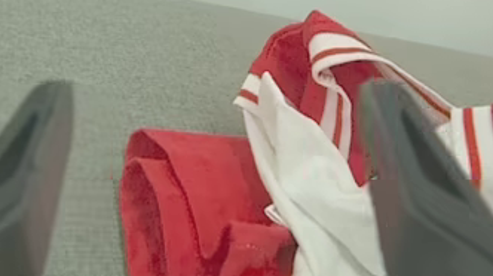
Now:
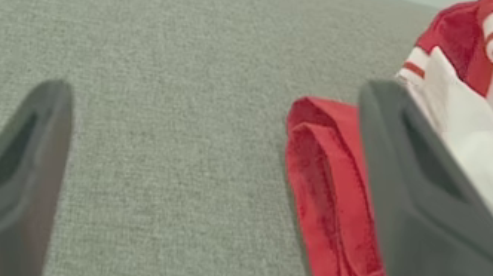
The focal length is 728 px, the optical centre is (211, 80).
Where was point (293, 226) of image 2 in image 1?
[121, 267]
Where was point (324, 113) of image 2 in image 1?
[158, 145]
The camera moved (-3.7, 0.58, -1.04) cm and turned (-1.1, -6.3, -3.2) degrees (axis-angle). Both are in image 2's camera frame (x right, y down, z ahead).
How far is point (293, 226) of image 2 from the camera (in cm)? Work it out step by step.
In image 1: (121, 267)
Lens distortion: small
With the camera's turn undone = (121, 267) rotated by (1.1, 6.3, 3.2) degrees = (192, 248)
Disparity in x = 192 - 293 = -101 px
Pixels from centre = 192 - 211 = -19 px
Depth = (focal length × move right - pixels from centre × move ahead) / disparity = (728 × (-3.7) - (-19) × (-1.04)) / (-101) = (-2693.6 - 19.76) / (-101) = -2713.36 / (-101) = 26.9 cm
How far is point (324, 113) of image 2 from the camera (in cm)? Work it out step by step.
In image 1: (158, 145)
Lens distortion: small
With the camera's turn undone = (158, 145) rotated by (1.1, 6.3, 3.2) degrees = (235, 130)
Disparity in x = 235 - 324 = -89 px
Pixels from centre = 235 - 211 = 24 px
Depth = (focal length × move right - pixels from centre × move ahead) / disparity = (728 × (-3.7) - 24 × (-1.04)) / (-89) = (-2693.6 - (-24.96)) / (-89) = -2668.64 / (-89) = 30.0 cm
